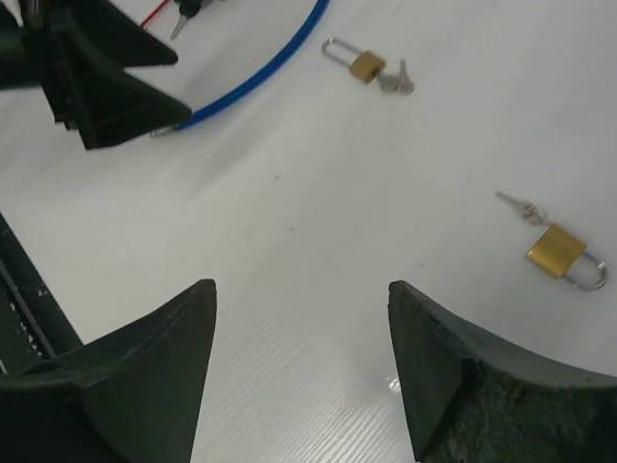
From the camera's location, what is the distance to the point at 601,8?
42.2cm

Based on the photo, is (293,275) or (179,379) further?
(293,275)

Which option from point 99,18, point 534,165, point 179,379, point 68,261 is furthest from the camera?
point 68,261

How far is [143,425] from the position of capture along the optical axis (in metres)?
0.083

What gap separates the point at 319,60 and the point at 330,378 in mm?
342

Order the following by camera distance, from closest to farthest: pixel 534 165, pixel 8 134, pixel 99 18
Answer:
pixel 99 18 → pixel 534 165 → pixel 8 134

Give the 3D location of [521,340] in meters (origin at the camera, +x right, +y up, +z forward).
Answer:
(0.172, -0.088, 0.343)

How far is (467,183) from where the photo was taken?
397mm

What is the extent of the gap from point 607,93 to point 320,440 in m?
0.404

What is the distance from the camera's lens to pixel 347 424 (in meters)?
0.353

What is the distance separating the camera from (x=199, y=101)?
509 millimetres

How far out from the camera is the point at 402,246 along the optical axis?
15.45 inches

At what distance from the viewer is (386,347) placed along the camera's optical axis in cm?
36.6

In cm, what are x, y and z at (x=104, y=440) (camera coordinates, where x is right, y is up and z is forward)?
(-3.3, -3.3, 6.7)

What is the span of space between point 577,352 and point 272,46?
17.36 inches

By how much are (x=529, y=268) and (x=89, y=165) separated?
1.622ft

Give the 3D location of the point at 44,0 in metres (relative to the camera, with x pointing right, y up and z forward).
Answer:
(-0.175, 0.153, 0.281)

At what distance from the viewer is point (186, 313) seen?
111mm

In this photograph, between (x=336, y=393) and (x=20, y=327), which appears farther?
(x=20, y=327)

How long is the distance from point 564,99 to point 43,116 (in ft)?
2.040

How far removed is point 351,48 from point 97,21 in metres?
0.259

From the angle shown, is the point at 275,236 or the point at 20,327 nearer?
the point at 275,236

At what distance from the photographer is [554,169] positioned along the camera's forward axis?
381 millimetres
